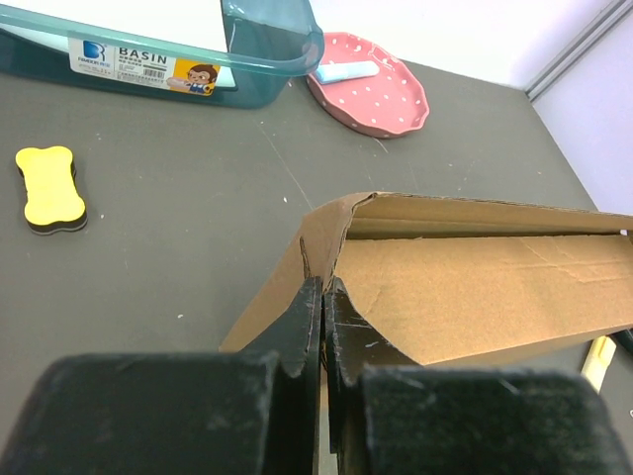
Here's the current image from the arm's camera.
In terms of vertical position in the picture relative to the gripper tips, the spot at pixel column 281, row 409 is further down.
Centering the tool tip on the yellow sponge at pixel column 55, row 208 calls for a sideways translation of 20.1 centimetres left.
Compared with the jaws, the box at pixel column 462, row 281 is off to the right.
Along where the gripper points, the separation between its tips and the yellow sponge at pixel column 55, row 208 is 11.8 centimetres.
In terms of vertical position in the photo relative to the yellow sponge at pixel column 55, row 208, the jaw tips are further down.
